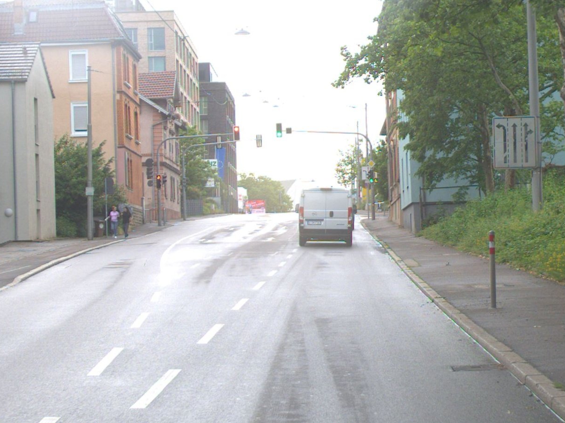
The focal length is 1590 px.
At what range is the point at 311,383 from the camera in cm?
1421

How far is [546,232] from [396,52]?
23197 mm

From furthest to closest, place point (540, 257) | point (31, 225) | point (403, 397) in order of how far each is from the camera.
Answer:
point (31, 225)
point (540, 257)
point (403, 397)

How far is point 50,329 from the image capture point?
20.5 metres

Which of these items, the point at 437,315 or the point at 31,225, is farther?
the point at 31,225

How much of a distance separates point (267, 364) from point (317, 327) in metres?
4.48

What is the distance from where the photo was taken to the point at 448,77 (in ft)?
205

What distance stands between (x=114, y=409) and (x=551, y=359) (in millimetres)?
4703

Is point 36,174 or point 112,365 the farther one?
point 36,174

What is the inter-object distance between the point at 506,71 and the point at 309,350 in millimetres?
35183

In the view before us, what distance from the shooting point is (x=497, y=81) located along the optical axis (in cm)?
5326

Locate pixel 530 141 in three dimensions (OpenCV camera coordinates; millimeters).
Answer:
(7162, -1992, 45745)

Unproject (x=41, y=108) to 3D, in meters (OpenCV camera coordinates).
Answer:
(-11.45, -4.86, 76.31)

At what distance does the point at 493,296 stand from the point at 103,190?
187ft

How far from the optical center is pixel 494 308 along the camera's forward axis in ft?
73.2

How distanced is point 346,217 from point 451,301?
3544cm

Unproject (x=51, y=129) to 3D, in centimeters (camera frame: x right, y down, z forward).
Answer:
(-1138, -401, 7916)

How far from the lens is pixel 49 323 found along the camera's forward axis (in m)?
21.6

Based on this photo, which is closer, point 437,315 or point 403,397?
point 403,397

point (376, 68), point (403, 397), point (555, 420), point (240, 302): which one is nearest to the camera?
point (555, 420)

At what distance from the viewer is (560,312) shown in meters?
20.8

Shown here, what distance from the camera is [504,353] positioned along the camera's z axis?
16.3 metres

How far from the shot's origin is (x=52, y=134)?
260 feet
